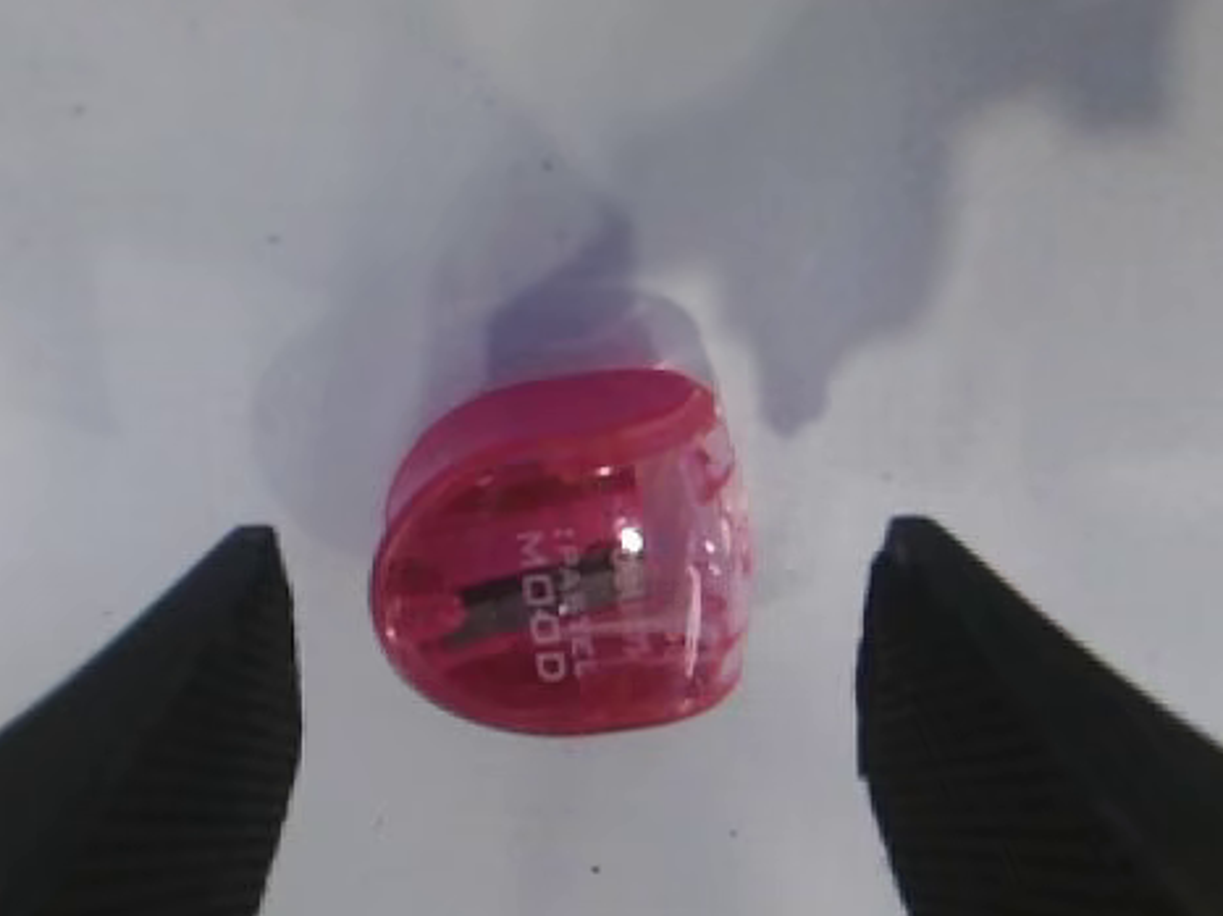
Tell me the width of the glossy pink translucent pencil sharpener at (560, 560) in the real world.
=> About 1.6 in across.
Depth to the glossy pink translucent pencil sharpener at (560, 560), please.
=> Estimated at 5.3 in.
